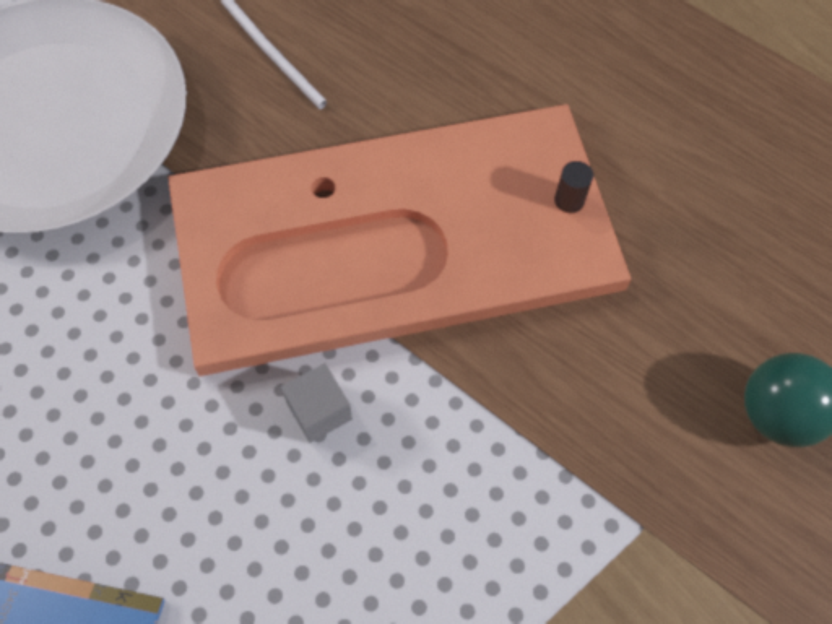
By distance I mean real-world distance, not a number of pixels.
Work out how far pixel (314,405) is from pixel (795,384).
19cm

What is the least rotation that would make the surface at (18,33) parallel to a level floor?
28°

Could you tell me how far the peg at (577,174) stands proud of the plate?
2cm

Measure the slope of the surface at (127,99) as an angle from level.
0°

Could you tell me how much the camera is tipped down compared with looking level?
65°

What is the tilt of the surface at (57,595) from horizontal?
10°

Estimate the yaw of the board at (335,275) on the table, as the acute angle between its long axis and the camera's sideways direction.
13°

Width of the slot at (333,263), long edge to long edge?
4cm

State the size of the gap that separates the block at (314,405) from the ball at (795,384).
17cm

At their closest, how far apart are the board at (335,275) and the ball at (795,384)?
7cm

